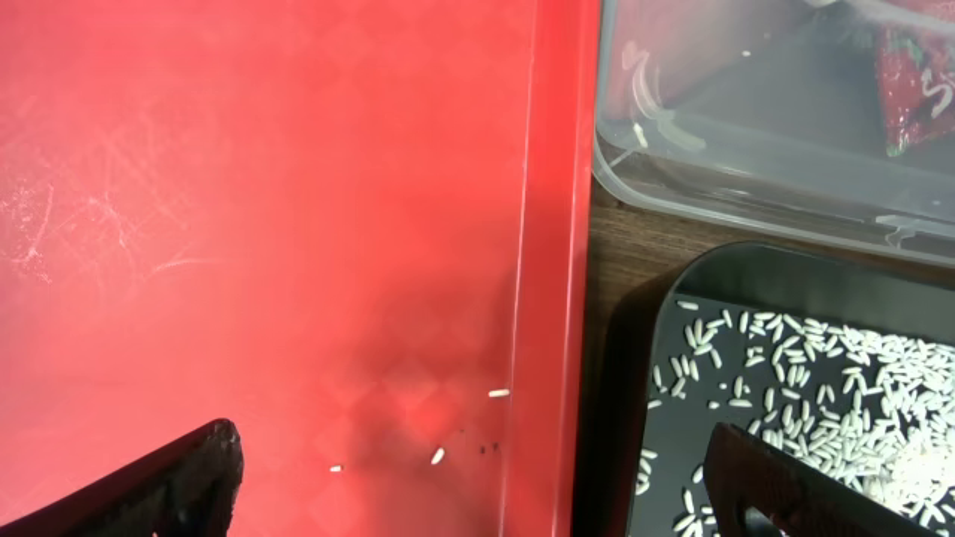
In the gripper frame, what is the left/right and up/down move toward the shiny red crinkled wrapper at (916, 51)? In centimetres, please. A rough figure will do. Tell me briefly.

Shift 16cm right and 7cm up.

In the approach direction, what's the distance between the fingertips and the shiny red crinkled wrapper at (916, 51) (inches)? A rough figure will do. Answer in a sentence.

The forward offset of the shiny red crinkled wrapper at (916, 51) from the gripper's fingertips along the tool axis is 5in.

